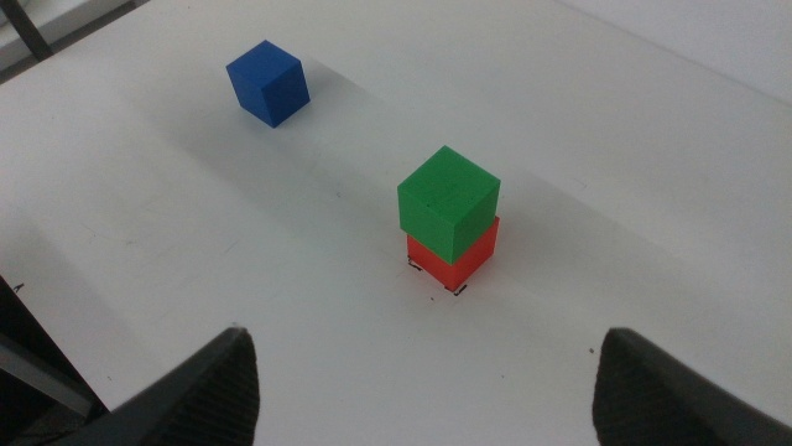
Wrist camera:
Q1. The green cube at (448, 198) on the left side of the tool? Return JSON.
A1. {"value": false}

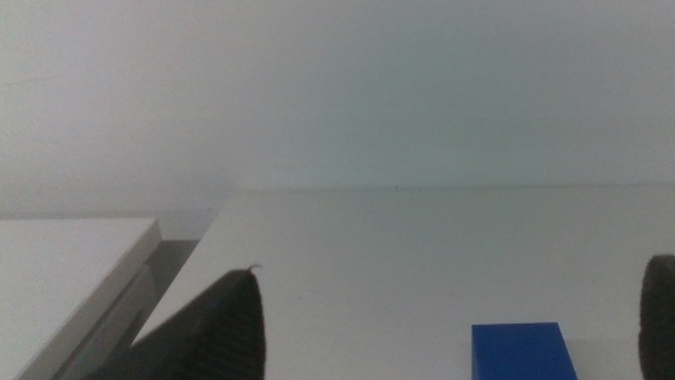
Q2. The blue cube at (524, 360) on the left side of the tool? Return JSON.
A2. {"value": false}

